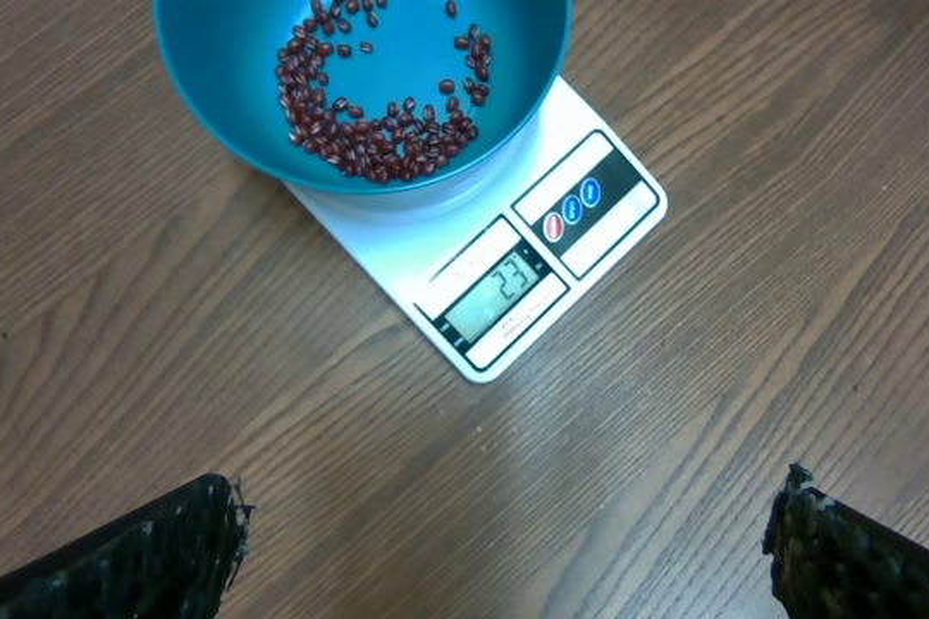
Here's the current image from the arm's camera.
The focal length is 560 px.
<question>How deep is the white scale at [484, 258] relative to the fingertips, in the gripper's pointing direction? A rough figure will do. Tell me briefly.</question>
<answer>8 in more.</answer>
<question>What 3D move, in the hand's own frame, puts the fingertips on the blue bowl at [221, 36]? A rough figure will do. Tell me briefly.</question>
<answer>Move 5 in left, 3 in up and 8 in forward.</answer>
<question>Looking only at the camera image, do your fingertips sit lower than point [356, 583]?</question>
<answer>No.</answer>
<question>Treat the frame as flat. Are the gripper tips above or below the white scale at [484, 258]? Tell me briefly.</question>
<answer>The gripper tips appear below the white scale at [484, 258] in the frame.</answer>
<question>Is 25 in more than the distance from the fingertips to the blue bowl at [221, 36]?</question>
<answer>Yes.</answer>
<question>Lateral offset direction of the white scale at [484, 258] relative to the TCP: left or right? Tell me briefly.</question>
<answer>Left, I think.</answer>
